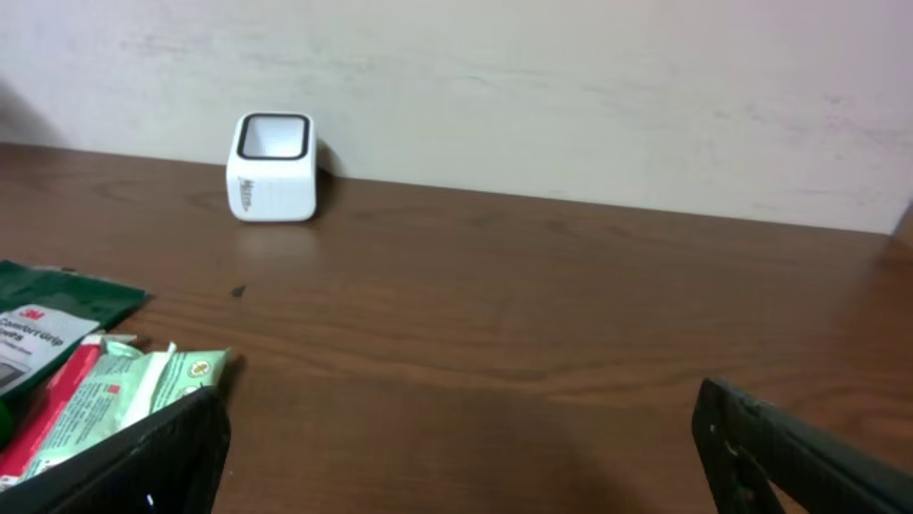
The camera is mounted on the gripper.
Input: Along the approach direction, how far is the green packet seen at (137, 380) past the fingertips?
Output: 0.141 m.
Input: Does the green packet seen at (137, 380) appear on the left or right relative to the tool tip?
Output: Left.
